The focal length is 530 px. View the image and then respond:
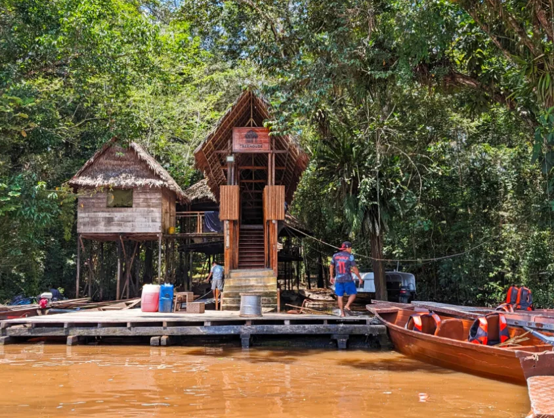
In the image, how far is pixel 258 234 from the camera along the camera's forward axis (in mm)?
17950

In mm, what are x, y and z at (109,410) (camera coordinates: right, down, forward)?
(-1716, 2060, 5514)

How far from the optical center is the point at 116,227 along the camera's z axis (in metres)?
18.8

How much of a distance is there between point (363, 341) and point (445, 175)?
8.92 m

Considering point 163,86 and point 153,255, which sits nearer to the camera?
point 163,86

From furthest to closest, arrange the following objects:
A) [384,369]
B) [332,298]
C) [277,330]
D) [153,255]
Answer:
[153,255] → [332,298] → [277,330] → [384,369]

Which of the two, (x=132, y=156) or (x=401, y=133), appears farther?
(x=132, y=156)

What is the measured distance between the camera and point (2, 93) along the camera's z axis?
15.6 meters

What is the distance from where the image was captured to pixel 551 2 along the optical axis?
10.1 meters

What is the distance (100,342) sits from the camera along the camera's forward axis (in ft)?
36.3

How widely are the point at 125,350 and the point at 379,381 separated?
5189 mm

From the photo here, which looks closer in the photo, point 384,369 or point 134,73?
point 384,369

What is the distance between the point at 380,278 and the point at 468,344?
8808 millimetres

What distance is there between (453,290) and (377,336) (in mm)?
9240

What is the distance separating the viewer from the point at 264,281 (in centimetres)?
1382

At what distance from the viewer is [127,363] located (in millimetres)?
8726

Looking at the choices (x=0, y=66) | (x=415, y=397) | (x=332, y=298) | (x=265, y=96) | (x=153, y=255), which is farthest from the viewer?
(x=153, y=255)

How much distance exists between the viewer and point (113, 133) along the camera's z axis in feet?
58.5

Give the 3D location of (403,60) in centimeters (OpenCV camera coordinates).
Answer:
(257, -301, 1081)

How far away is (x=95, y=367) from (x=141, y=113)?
14.3 meters

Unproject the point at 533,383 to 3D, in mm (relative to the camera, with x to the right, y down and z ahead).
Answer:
(1764, 1198, 3789)

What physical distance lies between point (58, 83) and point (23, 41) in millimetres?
1997

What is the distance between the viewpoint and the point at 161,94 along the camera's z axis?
21.3 m
